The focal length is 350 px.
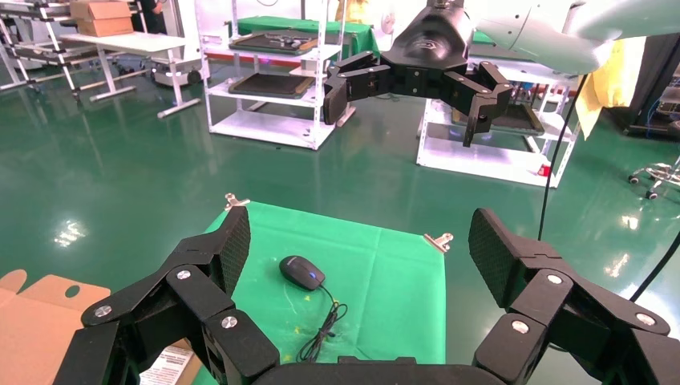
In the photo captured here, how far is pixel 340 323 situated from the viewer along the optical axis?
2.138 feet

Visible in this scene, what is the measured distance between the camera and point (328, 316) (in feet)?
2.169

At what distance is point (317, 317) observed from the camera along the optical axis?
0.663m

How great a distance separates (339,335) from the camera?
2.069 ft

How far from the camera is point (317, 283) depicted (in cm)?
70.6

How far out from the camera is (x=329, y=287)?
71.9cm
